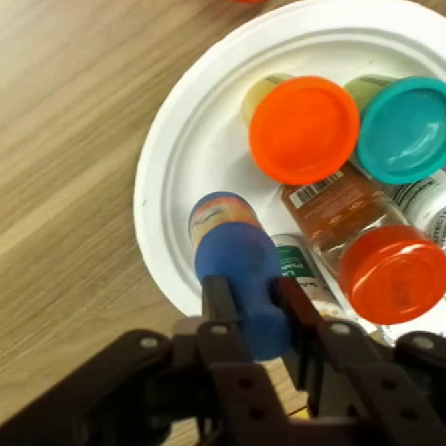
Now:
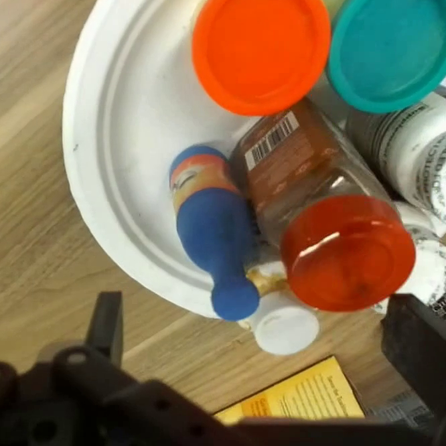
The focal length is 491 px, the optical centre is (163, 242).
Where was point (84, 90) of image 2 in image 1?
[155, 157]
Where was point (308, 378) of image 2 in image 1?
hidden
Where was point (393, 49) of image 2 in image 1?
[408, 135]
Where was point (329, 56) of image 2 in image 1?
[358, 140]
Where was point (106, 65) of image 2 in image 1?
[175, 138]
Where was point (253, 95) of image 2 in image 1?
[295, 168]
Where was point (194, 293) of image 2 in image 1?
hidden
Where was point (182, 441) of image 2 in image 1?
on the gripper
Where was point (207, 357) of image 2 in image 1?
hidden
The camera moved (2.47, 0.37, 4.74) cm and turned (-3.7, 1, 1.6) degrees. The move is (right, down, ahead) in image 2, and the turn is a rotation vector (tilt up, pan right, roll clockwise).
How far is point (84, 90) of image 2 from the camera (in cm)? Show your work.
Same point in image 1: (155, 157)
Lens distortion: small
With the camera's turn undone = (155, 157) rotated by (3.7, -1, -1.6) degrees = (143, 124)
Parallax in x = 143 - 84 = 59 px
Pixels from centre = 143 - 163 = -20 px
Depth = (focal length * move right - pixels from centre * move ahead) / parallax = (491 * 2.47 - (-20) * 4.74) / 59 = (1212.77 - (-94.8)) / 59 = 1307.57 / 59 = 22.2 cm
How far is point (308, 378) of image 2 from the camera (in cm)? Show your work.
Same point in image 1: hidden, so can't triangulate
Depth: about 34.3 cm
